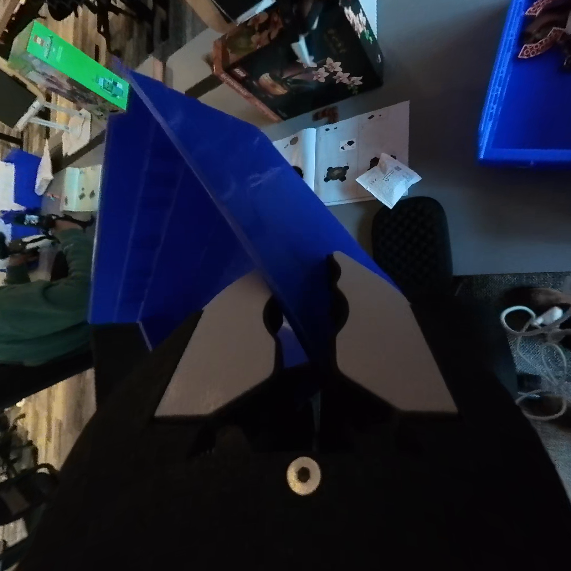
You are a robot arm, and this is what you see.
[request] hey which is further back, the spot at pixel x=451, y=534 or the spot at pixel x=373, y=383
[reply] the spot at pixel x=373, y=383
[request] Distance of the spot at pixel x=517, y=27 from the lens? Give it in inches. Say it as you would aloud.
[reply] fourteen inches
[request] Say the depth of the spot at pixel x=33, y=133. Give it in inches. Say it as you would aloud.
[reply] one hundred fifty-seven inches
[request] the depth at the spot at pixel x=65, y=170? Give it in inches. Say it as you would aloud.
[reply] fifty-three inches
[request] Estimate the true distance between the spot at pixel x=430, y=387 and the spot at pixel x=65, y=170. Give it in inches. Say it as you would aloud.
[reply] sixty-eight inches
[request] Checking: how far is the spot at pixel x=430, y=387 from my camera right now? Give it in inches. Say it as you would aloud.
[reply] three inches
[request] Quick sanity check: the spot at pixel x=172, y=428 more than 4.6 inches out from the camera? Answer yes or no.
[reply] no
